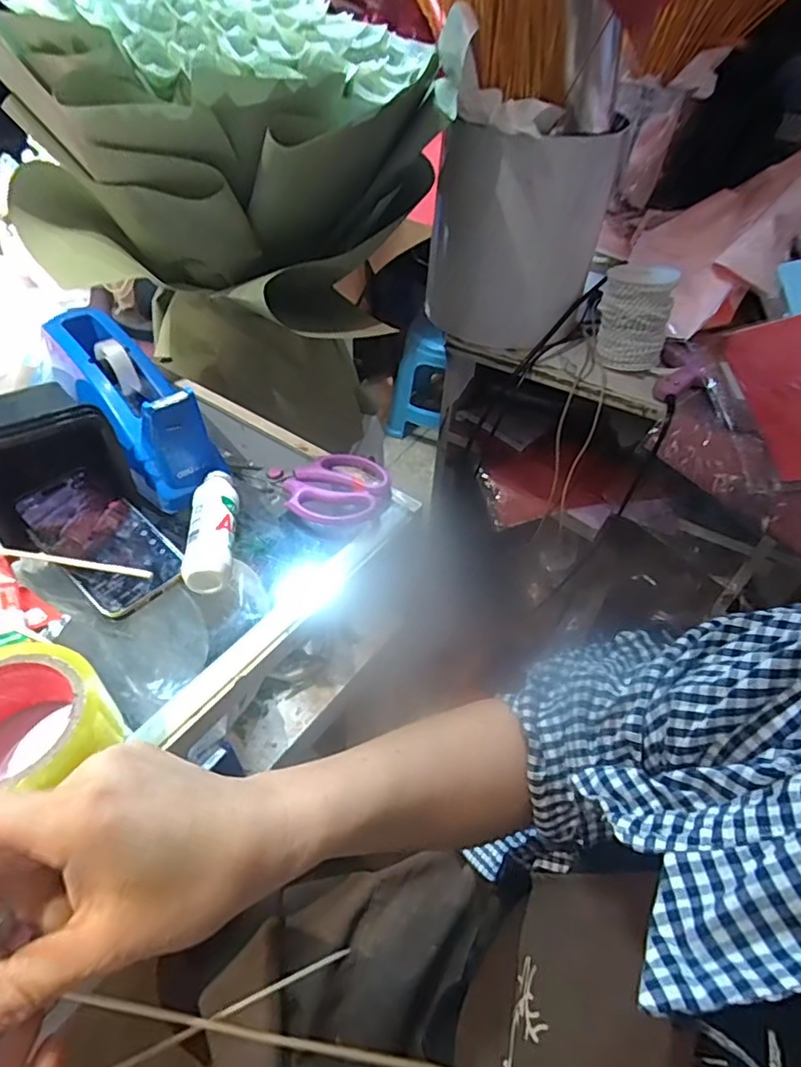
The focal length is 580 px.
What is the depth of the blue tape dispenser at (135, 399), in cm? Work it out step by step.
Edge pixels: (50, 319), (190, 504)
True size across the line of sight ≈ 21.8 cm
Size in the image = sqrt((190 - 50)^2 + (504 - 319)^2) = 232 px
Depth = focal length * true size / size in the image = 580 * 21.8 / 232 = 54.5 cm
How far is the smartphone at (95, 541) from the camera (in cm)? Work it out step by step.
Edge pixels: (42, 488), (154, 598)
True size across the line of sight ≈ 12.6 cm
Size in the image = sqrt((154 - 42)^2 + (598 - 488)^2) = 157 px
Depth = focal length * true size / size in the image = 580 * 12.6 / 157 = 46.5 cm
